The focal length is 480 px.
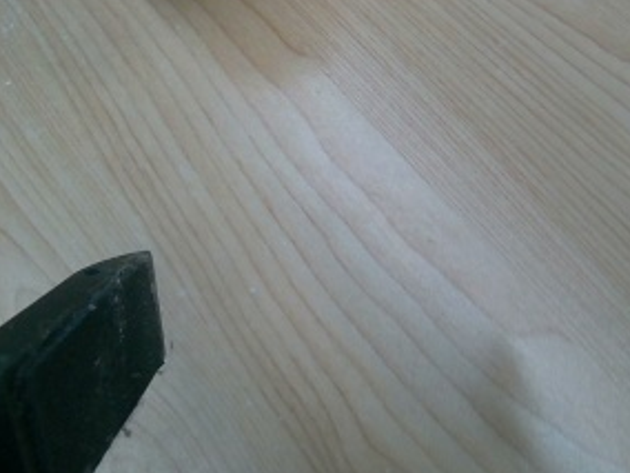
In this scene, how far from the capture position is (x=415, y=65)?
179mm

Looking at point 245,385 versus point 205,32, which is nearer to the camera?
point 245,385

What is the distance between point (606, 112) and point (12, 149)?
218 mm

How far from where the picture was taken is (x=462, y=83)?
0.173m

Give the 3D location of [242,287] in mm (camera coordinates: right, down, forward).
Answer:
(-23, 17, 161)

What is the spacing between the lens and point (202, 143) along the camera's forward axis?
181mm

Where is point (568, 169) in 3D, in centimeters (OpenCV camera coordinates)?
(8.7, -2.3, 15.7)

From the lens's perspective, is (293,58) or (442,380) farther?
(293,58)

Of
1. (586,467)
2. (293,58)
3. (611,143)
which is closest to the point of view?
(586,467)

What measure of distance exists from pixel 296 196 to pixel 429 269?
0.052m

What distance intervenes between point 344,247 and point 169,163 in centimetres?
7.2

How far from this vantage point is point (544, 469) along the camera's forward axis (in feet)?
0.427

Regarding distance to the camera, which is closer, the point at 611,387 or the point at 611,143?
the point at 611,387

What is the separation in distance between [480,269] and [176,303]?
9.9 cm

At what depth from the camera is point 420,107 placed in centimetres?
17.3

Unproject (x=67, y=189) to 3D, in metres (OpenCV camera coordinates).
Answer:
(-0.089, -0.017, 0.182)

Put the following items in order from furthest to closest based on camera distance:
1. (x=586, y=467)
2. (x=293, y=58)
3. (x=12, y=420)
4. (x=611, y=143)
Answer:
(x=293, y=58), (x=611, y=143), (x=586, y=467), (x=12, y=420)

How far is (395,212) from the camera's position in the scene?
0.161 metres

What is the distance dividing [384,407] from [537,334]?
0.170ft

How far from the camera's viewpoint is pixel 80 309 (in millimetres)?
72

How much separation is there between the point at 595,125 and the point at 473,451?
0.117 meters

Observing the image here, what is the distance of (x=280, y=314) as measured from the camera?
15.6cm

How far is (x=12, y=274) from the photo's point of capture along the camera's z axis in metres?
0.174
